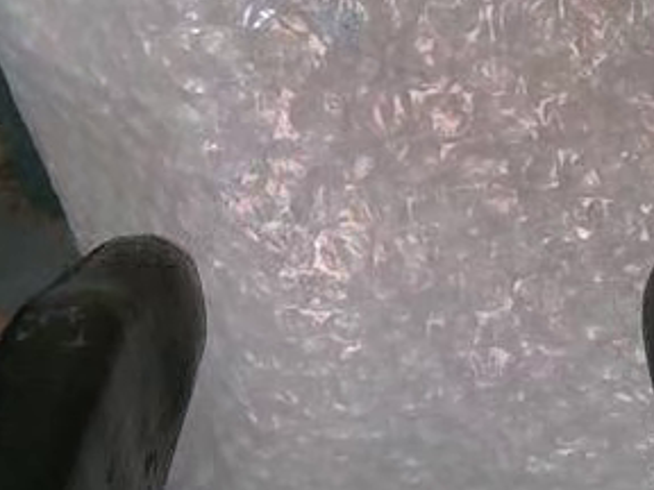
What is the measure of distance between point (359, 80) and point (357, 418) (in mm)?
89

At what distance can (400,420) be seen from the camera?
20.8 cm

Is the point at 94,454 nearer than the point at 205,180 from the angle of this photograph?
Yes

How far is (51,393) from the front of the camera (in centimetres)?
6.9

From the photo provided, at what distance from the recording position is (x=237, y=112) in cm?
16.5

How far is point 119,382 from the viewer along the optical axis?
0.245 ft

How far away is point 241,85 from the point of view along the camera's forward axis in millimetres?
161

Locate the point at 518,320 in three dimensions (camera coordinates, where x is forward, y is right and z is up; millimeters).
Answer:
(177, 37, -15)

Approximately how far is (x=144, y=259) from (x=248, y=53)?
0.074 m

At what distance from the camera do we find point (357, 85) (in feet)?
0.515

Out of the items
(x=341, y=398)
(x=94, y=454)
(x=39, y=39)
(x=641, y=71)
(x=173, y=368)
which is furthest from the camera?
(x=341, y=398)

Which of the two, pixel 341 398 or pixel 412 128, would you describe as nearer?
pixel 412 128

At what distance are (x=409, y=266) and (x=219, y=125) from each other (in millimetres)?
45

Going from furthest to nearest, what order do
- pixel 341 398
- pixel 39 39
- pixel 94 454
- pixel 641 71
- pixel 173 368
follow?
pixel 341 398 → pixel 39 39 → pixel 641 71 → pixel 173 368 → pixel 94 454

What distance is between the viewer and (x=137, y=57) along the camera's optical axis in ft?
0.544

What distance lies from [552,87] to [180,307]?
8.2cm

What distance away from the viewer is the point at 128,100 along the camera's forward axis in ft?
0.569

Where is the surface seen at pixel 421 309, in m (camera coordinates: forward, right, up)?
(0.183, 0.019, -0.013)

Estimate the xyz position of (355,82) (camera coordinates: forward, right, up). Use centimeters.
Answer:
(15.7, 0.5, 2.8)

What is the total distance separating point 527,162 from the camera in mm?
158

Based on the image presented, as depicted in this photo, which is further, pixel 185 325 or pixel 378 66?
pixel 378 66

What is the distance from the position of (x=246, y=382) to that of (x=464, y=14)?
111 mm

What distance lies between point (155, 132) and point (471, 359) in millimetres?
77
